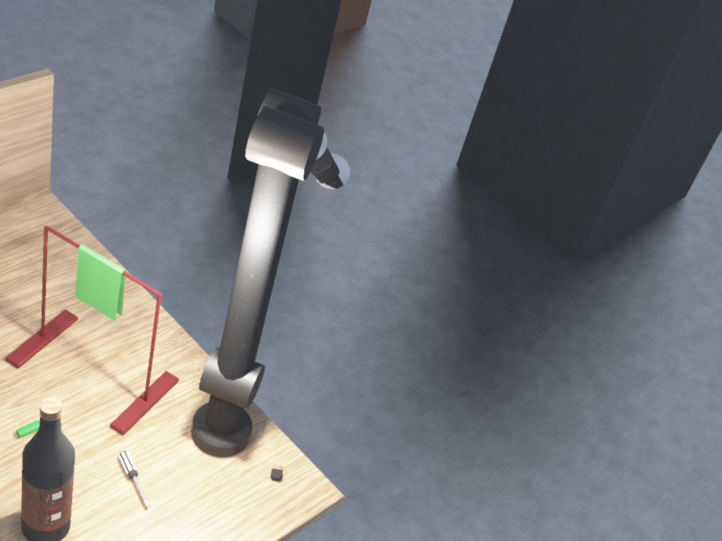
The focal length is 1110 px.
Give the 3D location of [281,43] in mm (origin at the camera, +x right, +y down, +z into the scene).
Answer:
(-231, -656, 3211)

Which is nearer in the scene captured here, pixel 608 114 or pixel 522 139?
pixel 608 114

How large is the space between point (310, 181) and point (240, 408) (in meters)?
1.78

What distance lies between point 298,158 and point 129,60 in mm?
2516

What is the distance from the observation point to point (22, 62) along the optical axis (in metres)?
3.72

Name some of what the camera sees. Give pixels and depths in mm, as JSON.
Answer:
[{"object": "screwdriver", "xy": [132, 472], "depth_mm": 1852}, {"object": "bottle", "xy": [47, 478], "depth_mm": 1621}]

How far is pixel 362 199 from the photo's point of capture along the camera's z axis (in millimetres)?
3585

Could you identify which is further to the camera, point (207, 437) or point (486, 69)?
point (486, 69)

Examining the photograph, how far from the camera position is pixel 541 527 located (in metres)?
2.79

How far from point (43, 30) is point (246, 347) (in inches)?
98.14

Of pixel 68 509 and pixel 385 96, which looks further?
pixel 385 96

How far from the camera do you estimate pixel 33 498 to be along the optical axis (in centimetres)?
165.8

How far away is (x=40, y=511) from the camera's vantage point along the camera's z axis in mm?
1678

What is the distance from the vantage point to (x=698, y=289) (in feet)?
11.89

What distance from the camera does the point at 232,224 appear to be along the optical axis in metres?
3.36

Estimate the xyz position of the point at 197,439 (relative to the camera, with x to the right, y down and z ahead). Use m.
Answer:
(-0.284, 0.293, 1.925)

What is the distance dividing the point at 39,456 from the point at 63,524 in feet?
0.57

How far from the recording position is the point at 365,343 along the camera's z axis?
10.245ft
